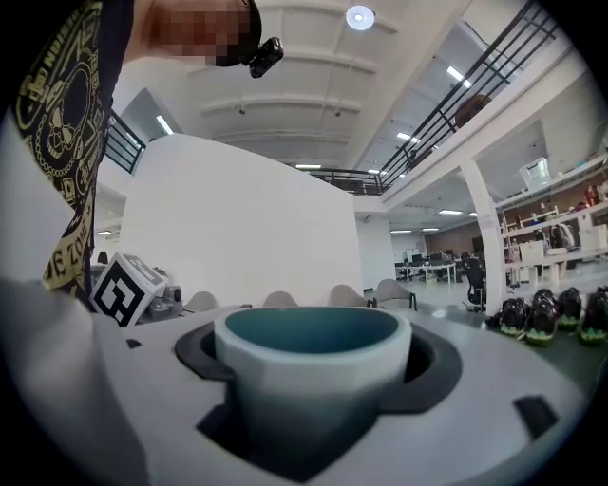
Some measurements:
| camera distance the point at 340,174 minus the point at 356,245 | 239 centimeters |
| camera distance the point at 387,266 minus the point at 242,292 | 316 centimeters |
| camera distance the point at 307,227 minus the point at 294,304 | 26 centimeters |
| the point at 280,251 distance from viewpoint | 165 centimeters |
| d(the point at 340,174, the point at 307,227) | 328 centimeters |
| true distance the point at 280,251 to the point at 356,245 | 96 centimeters |
